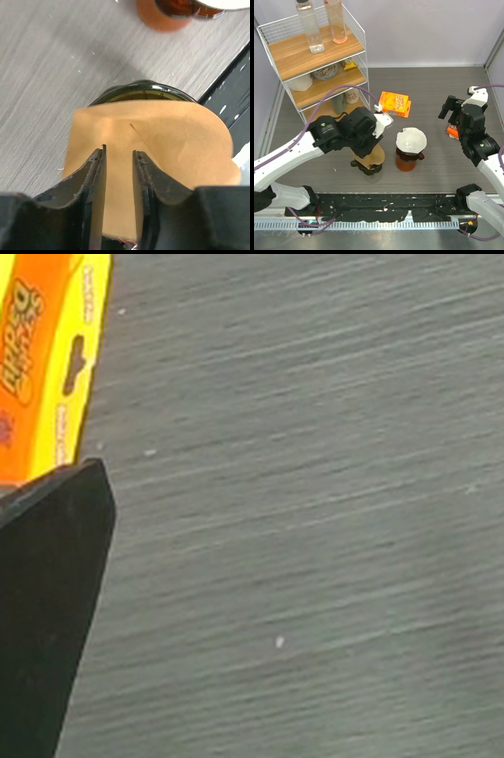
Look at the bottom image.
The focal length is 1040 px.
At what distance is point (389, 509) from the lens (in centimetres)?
37.9

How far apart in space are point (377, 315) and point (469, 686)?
0.14m

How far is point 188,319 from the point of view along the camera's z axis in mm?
425

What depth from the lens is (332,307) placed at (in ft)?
1.33

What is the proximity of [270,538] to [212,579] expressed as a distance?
26mm

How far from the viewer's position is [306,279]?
413 millimetres

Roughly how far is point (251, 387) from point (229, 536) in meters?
0.06

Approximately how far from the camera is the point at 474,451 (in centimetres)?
37.5

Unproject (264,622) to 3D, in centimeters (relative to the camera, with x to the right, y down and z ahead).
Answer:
(0.6, 4.1, 38.3)

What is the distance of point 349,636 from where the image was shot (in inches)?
14.66

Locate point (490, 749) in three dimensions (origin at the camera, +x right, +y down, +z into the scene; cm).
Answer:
(8.1, 8.1, 34.9)

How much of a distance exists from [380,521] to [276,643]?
2.23 inches

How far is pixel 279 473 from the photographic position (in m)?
0.40

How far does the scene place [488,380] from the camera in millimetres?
380

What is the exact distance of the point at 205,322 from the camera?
422 millimetres

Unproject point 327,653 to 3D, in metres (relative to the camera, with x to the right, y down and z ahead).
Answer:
(0.028, 0.051, 0.374)
